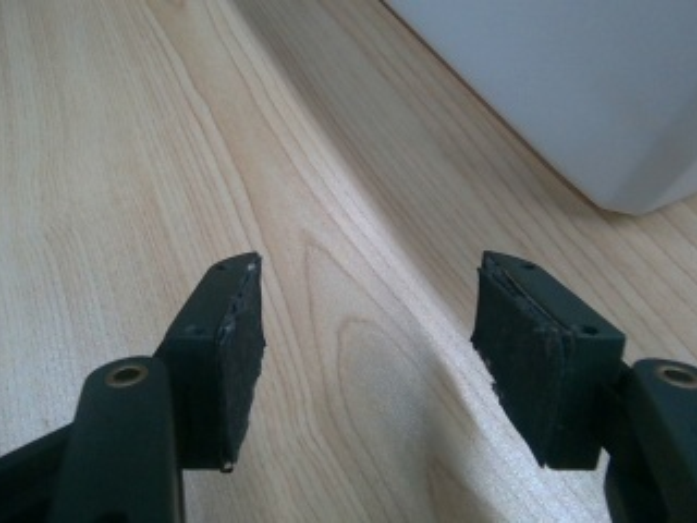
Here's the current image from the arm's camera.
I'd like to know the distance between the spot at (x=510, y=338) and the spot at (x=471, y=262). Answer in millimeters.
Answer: Around 59 mm.
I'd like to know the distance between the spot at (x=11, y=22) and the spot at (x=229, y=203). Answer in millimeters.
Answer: Around 156 mm.
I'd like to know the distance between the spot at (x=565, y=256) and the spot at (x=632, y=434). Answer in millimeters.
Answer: Around 86 mm.
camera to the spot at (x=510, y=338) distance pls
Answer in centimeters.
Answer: Around 8.7 cm.
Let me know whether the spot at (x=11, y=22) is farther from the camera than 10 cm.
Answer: Yes.
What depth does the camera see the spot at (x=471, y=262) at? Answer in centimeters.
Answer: Around 14.4 cm.
